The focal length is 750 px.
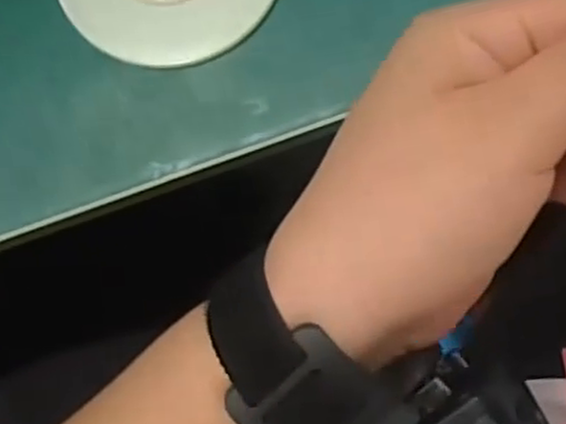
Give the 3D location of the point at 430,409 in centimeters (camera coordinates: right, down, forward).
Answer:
(4.2, 5.6, 21.3)

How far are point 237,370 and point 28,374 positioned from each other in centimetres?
35.6

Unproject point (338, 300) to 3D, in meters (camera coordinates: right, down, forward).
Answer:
(0.014, 0.022, 0.189)

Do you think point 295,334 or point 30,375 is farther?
point 30,375

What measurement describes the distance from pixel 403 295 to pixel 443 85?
5.4cm

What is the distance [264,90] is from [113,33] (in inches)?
2.30

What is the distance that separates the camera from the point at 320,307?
0.191 meters

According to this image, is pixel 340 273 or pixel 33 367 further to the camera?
pixel 33 367

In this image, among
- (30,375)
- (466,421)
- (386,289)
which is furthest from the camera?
(30,375)

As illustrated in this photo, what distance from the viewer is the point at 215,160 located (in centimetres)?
27.6

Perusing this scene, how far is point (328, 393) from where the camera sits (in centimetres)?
19.4

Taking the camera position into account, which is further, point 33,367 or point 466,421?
point 33,367

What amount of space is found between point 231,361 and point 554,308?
1.773 ft

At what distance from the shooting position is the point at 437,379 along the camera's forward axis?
213 mm

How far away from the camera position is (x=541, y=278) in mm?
669

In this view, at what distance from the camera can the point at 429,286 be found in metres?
0.184

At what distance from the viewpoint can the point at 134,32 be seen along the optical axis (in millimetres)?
279

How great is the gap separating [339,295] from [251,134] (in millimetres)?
101

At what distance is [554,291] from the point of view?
0.669 metres

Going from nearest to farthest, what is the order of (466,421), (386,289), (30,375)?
(386,289)
(466,421)
(30,375)

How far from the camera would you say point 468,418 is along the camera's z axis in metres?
0.203

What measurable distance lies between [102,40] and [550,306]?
0.521m

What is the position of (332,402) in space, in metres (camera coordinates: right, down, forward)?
(0.013, 0.049, 0.195)
